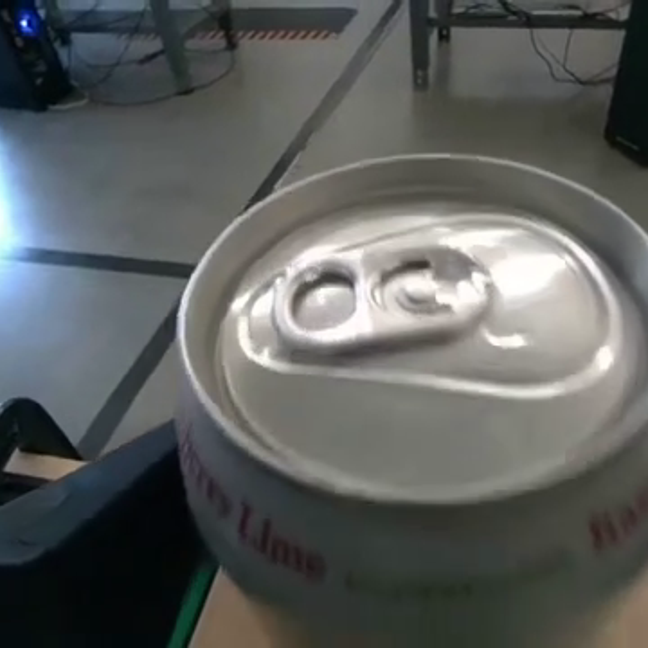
**Tell me how far the end effector's fingertips are from the red-and-white beverage can @ (429, 342).**
3.9cm

